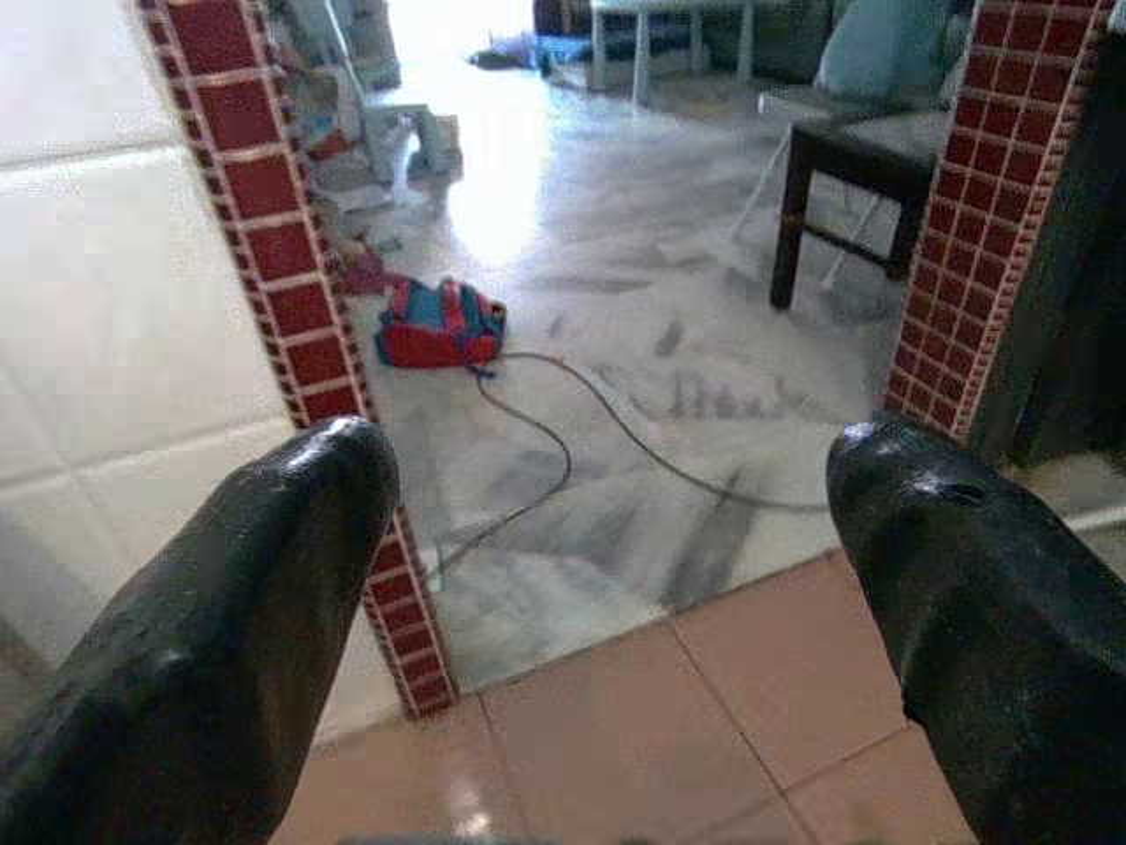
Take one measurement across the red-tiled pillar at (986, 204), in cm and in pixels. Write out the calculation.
Real size ≈ 15.2 cm
Endpoints: (931, 188), (1042, 222)
Apparent size = sqrt((1042 - 931)^2 + (222 - 188)^2) = 116 px
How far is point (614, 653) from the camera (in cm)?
95.9
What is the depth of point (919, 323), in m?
1.069
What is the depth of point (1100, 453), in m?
1.166
